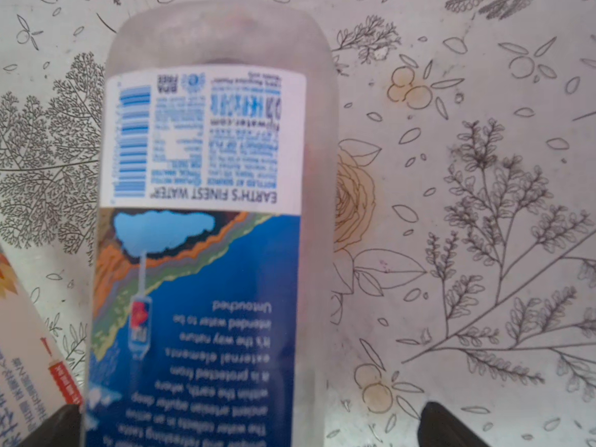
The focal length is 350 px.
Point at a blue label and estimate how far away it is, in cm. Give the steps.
Pixel: (194, 331)
Endpoints: (90, 374), (292, 382)
Apparent size = √((292 − 90)² + (382 − 374)²) = 202 px
True size ≈ 4.6 cm
Depth = focal length × true size ÷ apparent size = 350 × 4.6 ÷ 202 = 8.0 cm
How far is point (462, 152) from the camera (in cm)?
12.9
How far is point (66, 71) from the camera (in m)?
0.161
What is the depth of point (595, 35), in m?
0.123
